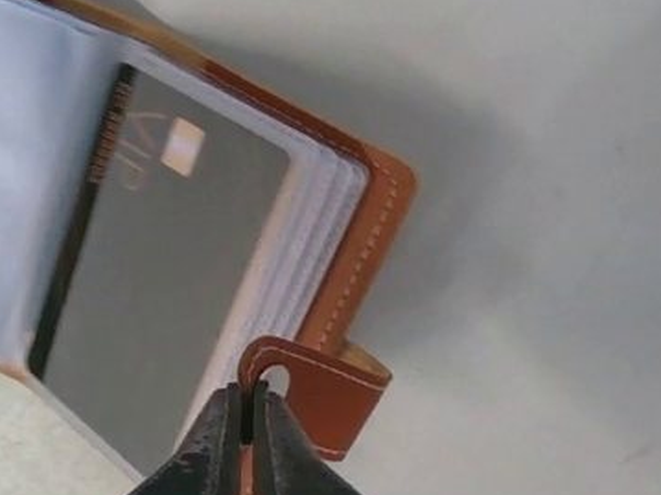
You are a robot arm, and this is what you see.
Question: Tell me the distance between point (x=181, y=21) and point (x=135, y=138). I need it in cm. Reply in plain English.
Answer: Point (x=135, y=138) lies at a distance from point (x=181, y=21) of about 3.3 cm.

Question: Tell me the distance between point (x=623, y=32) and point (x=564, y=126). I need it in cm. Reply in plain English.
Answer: Point (x=564, y=126) lies at a distance from point (x=623, y=32) of about 2.2 cm.

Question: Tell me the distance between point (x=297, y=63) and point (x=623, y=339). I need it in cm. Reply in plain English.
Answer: Point (x=623, y=339) lies at a distance from point (x=297, y=63) of about 9.9 cm.

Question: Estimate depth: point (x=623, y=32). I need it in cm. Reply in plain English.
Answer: The estimated depth of point (x=623, y=32) from the camera is 17.7 cm.

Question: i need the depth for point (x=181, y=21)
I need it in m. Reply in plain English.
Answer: Point (x=181, y=21) appears at a camera distance of 0.191 m.

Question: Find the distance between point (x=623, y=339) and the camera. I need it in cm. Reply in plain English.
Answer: Along the camera's viewing axis, point (x=623, y=339) is 18.9 cm out.

